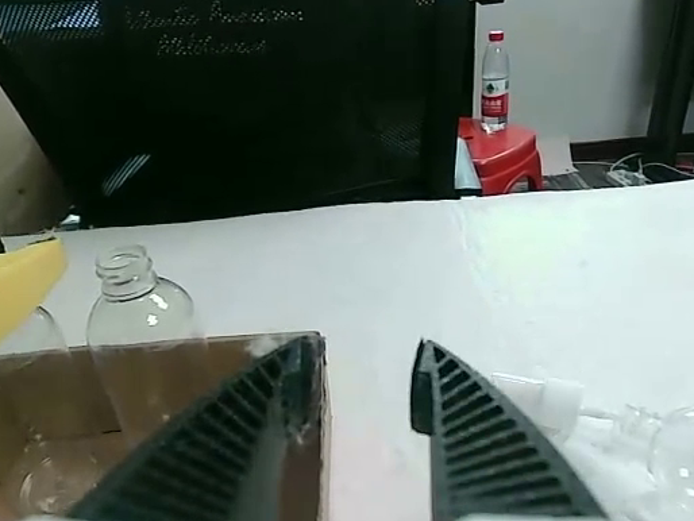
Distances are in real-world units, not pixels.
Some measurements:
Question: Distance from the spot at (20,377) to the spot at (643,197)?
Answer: 42.7 cm

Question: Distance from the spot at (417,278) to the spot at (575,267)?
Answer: 10.2 cm

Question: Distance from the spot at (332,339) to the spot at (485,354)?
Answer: 8.8 cm

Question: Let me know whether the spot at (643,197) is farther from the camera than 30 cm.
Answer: yes

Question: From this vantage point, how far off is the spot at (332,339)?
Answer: 35.7 cm

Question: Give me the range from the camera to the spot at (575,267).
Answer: 39.4 cm

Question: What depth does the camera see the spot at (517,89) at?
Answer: 222.8 cm

